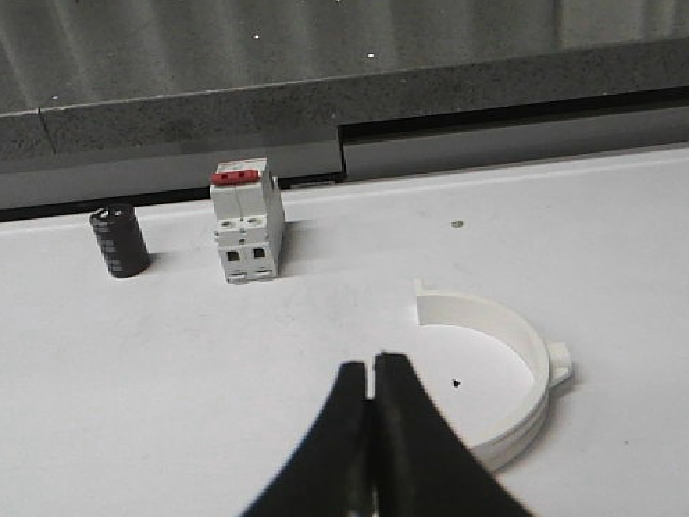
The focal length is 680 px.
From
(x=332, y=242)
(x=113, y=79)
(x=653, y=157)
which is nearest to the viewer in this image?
(x=332, y=242)

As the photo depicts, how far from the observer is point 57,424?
0.386m

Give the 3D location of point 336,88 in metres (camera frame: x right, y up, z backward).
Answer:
(-0.006, 0.133, -0.531)

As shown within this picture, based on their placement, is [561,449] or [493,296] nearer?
[561,449]

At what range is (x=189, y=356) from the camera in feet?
1.376

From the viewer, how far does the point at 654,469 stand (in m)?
0.307

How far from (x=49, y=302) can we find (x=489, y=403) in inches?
12.57

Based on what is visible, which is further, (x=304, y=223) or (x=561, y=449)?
(x=304, y=223)

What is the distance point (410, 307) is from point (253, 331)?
3.90 inches

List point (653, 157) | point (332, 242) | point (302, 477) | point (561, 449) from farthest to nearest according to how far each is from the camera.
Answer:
point (653, 157)
point (332, 242)
point (561, 449)
point (302, 477)

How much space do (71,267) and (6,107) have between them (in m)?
0.149

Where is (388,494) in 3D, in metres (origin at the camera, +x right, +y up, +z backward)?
(0.006, -0.031, -0.091)

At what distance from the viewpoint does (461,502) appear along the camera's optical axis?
7.3 cm

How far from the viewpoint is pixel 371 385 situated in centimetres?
25.2

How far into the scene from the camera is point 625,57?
516 millimetres

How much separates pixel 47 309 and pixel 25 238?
12.6cm

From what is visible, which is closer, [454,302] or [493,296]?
[454,302]

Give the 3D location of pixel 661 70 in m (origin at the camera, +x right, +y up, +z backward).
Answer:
(0.247, 0.146, -0.521)

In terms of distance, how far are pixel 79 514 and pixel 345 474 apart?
0.296 metres

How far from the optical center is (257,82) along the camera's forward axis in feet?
1.788

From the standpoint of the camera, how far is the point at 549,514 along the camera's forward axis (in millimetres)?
295

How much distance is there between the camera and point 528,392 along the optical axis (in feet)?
1.165

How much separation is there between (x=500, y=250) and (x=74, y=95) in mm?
370
